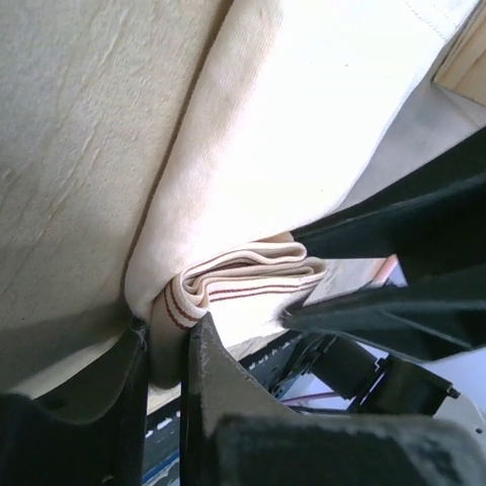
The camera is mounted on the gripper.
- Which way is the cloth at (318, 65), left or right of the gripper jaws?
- right
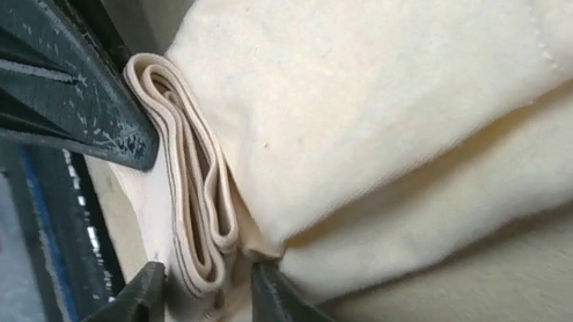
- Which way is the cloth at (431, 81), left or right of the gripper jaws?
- right
